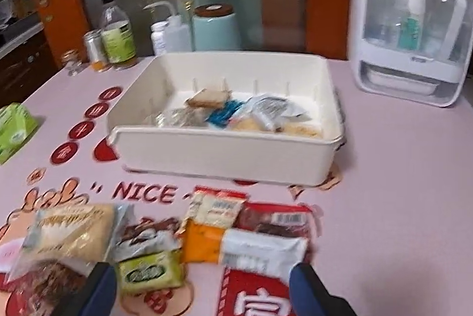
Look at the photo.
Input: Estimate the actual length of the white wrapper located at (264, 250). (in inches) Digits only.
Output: 3.3
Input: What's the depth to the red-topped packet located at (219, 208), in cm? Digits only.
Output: 36.4
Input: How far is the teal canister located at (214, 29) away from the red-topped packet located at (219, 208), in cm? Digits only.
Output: 42.7
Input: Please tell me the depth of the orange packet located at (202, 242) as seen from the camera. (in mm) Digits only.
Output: 311
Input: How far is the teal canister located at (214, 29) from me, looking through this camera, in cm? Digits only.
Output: 58.9
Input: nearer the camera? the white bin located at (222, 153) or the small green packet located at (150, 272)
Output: small green packet
